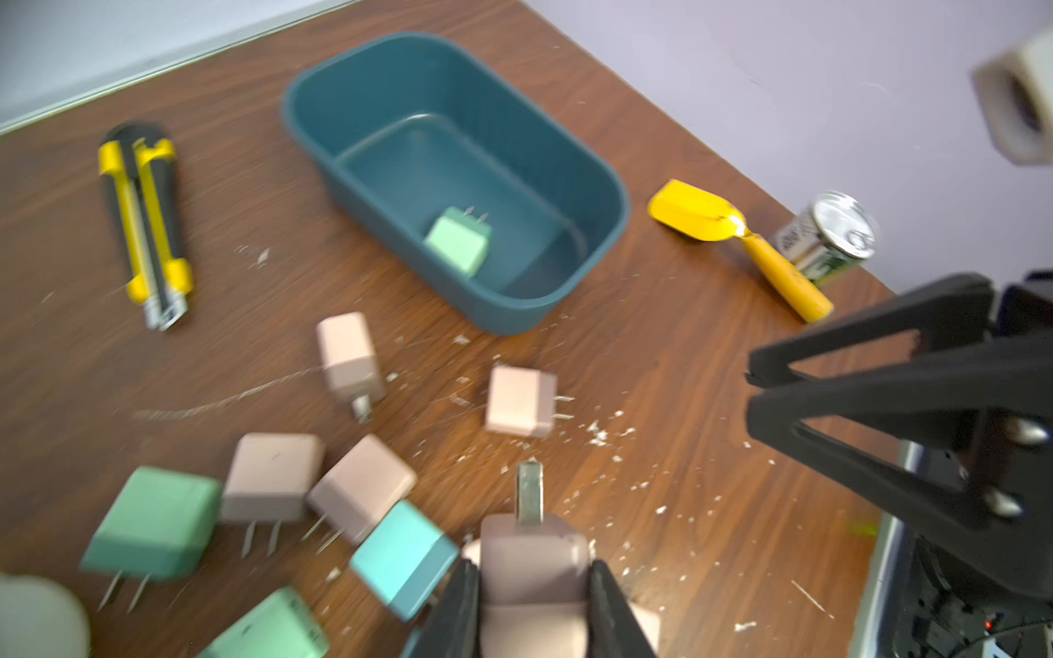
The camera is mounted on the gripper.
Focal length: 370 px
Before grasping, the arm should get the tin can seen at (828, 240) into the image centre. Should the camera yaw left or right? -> right
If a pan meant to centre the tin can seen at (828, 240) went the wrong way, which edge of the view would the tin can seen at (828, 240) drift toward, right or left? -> right
